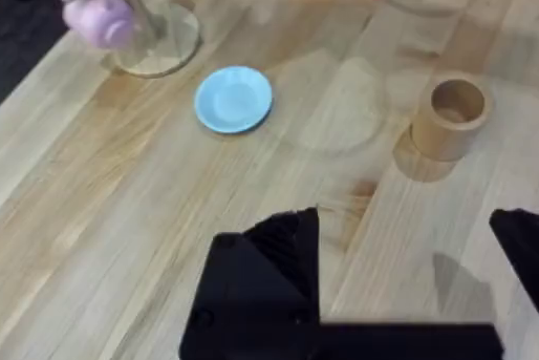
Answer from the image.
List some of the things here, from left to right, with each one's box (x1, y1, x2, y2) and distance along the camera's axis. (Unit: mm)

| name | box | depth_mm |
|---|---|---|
| light blue plate | [195, 66, 273, 133] | 395 |
| wooden cup | [411, 72, 492, 162] | 363 |

